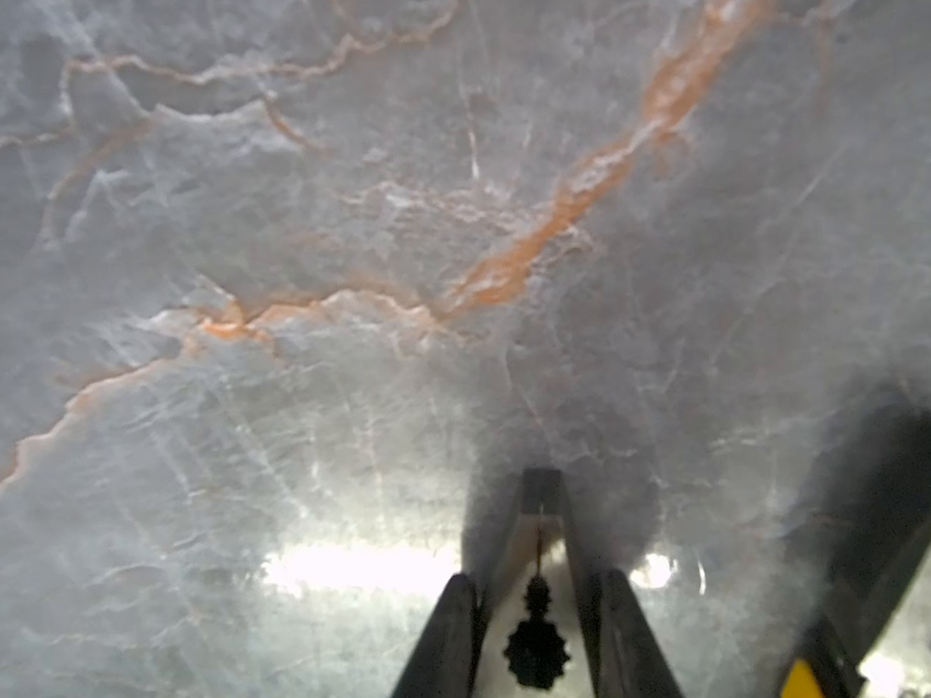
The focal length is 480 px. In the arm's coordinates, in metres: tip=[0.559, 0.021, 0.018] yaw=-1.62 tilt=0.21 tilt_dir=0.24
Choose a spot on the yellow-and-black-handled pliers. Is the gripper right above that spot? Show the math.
Yellow-and-black-handled pliers: pixel (533, 629)
Where the gripper would land: (531, 606)
Error right in the image ≈ 0.001 m
Error up in the image ≈ 0.006 m, ignoring height (the point only appears below the landing spot because of the viewpoint)
Image right, in the arm's axes = (cos(yaw), sin(yaw)) = (cos(-1.62), sin(-1.62)) = (-0.049, -0.999)
Image up, in the arm's axes = (-sin(yaw), cos(yaw)) = (0.999, -0.049)
Move = error right × image right + error up × image up = 0.001 × (-0.049, -0.999) + 0.006 × (0.999, -0.049) = (0.006, -0.001) m
Goal = tip + move = (0.559, 0.021) + (0.006, -0.001) = (0.565, 0.020) m
Length of the move = √(0.006² + (-0.001)²) = 0.006 m
Lined up (within 0.02 m)? 0.006 < 0.02, so yes
